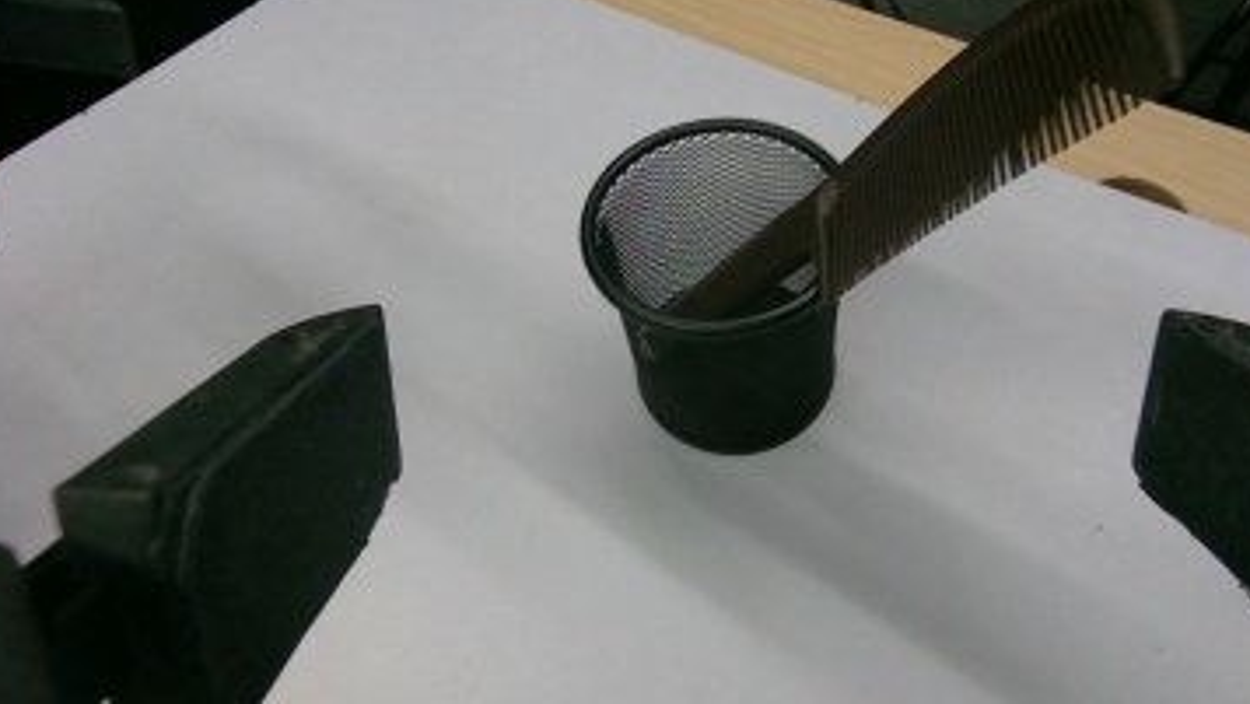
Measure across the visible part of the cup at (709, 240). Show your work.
Real span: about 12.4 cm
Opposite edges: (709, 120), (709, 450)
Span in the image = 450 - 120 = 330 px
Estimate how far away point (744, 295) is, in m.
0.263
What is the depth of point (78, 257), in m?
0.394
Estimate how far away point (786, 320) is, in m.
0.220
